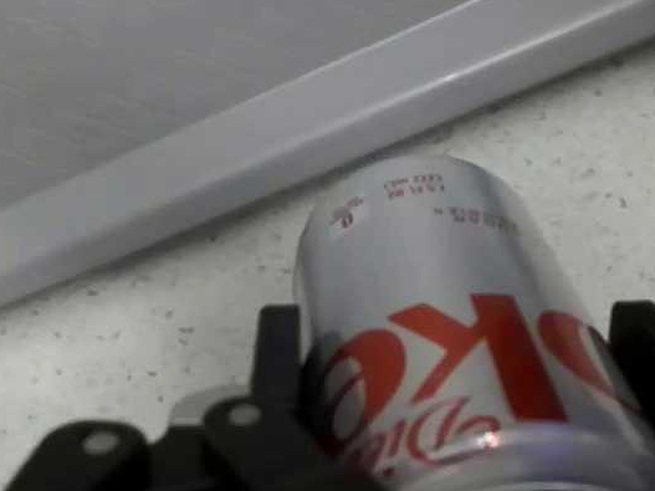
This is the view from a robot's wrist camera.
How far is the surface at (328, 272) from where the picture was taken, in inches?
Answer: 6.7 in
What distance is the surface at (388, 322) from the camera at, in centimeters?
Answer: 14.7 cm
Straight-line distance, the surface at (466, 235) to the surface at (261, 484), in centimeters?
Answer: 7.5 cm
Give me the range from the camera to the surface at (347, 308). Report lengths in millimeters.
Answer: 157 mm
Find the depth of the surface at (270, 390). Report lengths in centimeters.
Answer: 13.5 cm
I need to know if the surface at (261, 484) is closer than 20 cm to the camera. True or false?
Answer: true
